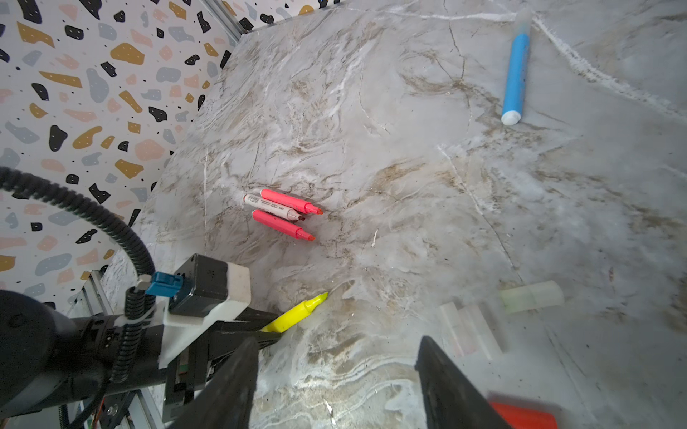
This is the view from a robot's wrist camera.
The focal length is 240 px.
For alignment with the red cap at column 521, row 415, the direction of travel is right.
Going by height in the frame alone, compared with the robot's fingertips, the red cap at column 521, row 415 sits lower.
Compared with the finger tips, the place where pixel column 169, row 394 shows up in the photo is lower.
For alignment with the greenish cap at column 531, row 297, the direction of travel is right.
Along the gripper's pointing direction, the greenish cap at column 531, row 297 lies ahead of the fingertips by 66 mm.
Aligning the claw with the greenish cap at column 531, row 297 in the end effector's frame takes 142 mm right and 42 mm down.
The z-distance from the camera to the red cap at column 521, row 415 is 155 mm.
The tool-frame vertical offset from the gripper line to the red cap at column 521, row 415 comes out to 92 mm down.
